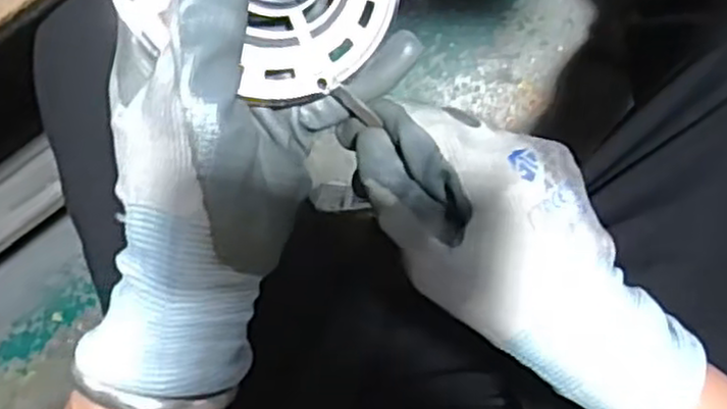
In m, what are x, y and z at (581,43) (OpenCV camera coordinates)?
(0.337, -0.248, 1.097)

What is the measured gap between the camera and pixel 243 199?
0.856 feet

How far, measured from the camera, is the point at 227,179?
253mm

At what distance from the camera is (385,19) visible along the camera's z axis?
30.7 cm

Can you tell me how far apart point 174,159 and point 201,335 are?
6.5cm

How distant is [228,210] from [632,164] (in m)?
0.360

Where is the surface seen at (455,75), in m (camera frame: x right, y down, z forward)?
(0.142, -0.197, 1.116)

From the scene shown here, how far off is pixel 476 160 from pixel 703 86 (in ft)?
1.113

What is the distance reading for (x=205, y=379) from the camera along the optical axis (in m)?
0.284

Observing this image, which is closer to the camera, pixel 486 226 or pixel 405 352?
pixel 486 226

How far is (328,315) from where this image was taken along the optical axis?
48.0 cm

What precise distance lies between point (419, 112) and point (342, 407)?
219 millimetres

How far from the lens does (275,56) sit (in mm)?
287

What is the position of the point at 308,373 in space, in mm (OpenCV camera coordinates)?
(-29, 95, 459)

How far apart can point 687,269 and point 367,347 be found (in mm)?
234

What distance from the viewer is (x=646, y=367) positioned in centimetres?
27.9

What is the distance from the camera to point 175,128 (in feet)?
0.803

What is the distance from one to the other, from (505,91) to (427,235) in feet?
2.889

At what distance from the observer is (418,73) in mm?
1129

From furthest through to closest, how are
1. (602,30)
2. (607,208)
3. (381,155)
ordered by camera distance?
(602,30)
(607,208)
(381,155)

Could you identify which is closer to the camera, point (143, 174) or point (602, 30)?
point (143, 174)

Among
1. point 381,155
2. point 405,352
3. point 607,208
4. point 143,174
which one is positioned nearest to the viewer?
point 143,174
